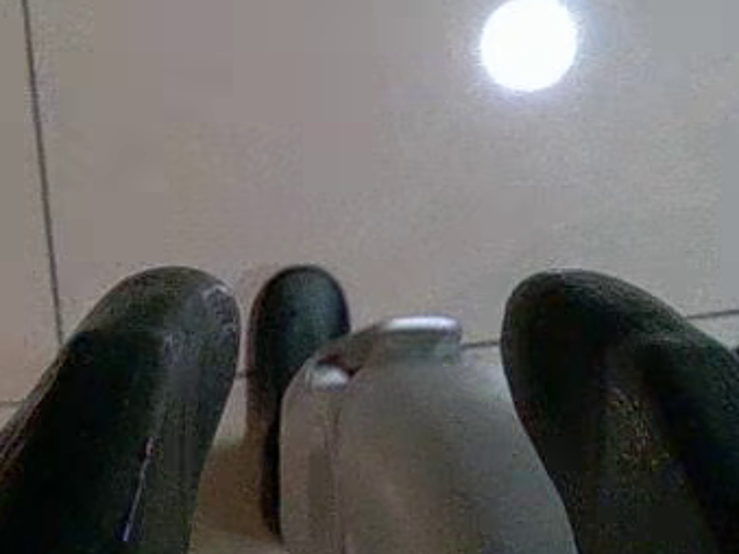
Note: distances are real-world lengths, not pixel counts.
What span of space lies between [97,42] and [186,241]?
15.1cm

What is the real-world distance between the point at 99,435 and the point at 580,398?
4.6 cm

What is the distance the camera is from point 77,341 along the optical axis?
0.078m

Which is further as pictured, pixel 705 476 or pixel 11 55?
pixel 11 55

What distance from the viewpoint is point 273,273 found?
0.614 meters

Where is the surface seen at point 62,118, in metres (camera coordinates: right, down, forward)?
(-0.213, -0.109, 0.594)

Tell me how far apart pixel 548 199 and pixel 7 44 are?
399 mm

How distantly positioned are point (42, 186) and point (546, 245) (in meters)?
0.360

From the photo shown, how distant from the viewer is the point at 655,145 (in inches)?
26.23

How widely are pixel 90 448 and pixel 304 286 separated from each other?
0.532 meters

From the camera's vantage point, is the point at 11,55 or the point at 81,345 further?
the point at 11,55

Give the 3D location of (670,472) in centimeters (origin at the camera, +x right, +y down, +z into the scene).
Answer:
(2.3, 1.5, 7.0)

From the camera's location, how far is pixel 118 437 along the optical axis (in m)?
0.066

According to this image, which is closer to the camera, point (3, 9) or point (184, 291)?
point (184, 291)

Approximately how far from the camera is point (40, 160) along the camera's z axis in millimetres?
593

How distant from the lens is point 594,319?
0.088 metres

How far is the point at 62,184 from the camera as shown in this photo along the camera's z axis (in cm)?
59.5

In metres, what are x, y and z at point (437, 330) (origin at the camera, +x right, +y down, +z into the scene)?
(0.027, 0.022, 0.373)

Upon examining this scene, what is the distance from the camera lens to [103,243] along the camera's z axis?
0.600m

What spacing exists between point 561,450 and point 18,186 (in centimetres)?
56.6

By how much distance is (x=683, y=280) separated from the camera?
67.0 centimetres
